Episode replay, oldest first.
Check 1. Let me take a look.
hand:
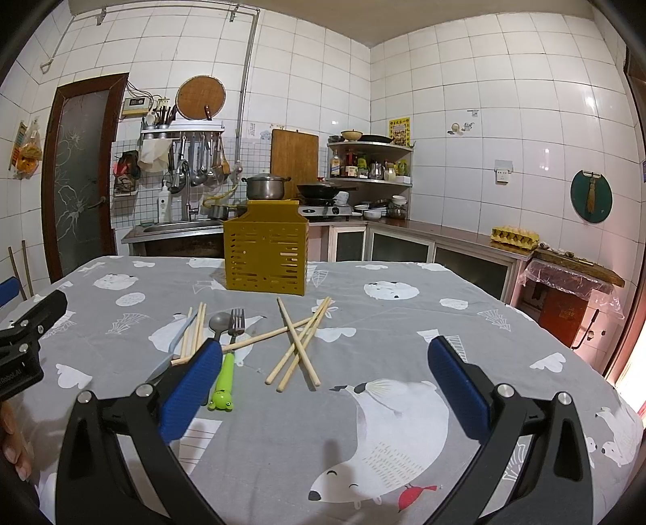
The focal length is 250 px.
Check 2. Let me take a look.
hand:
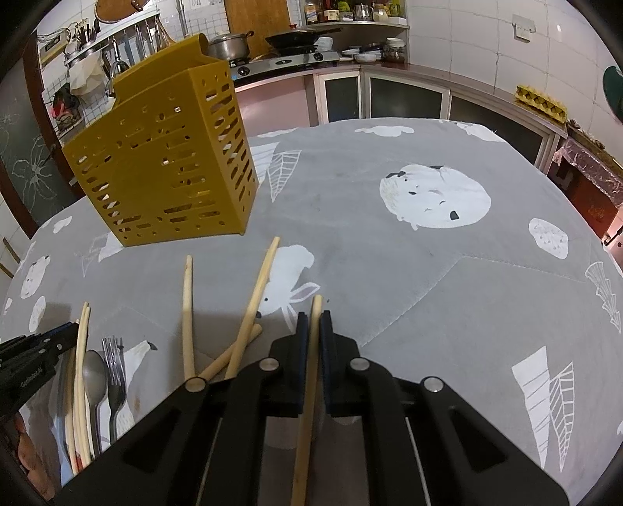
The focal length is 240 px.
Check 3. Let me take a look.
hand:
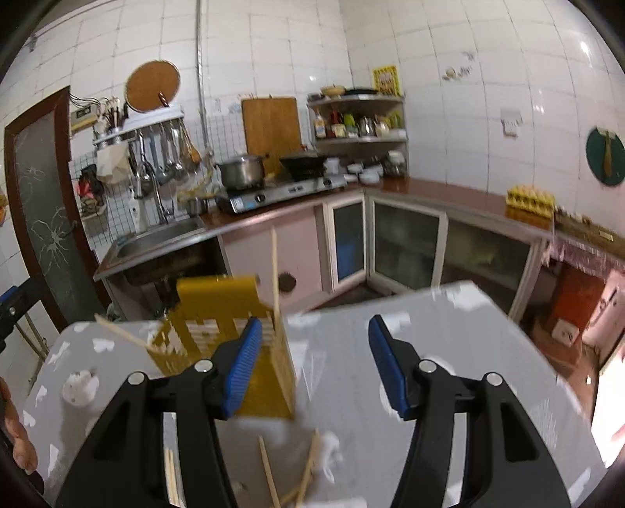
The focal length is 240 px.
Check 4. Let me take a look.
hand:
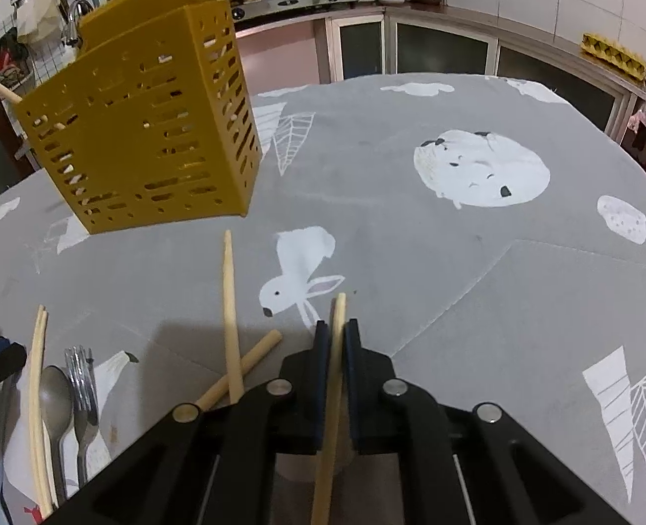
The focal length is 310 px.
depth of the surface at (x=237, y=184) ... 0.174 meters.
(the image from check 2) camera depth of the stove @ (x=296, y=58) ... 0.887 meters.
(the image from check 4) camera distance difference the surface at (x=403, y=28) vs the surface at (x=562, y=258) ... 0.856 meters.
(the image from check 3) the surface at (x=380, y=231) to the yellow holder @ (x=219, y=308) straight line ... 1.345 meters.
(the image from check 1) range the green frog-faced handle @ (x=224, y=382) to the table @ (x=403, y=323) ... 0.263 meters.
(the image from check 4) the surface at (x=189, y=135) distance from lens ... 0.144 meters.
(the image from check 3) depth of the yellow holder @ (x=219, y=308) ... 0.266 meters.
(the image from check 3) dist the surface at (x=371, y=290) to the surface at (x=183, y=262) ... 1.235 meters.
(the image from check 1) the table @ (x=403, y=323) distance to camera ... 0.354 meters.
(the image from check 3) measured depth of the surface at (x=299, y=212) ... 1.268 meters.
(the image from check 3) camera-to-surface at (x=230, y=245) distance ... 1.074 meters.
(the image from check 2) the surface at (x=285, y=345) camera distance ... 0.092 meters.
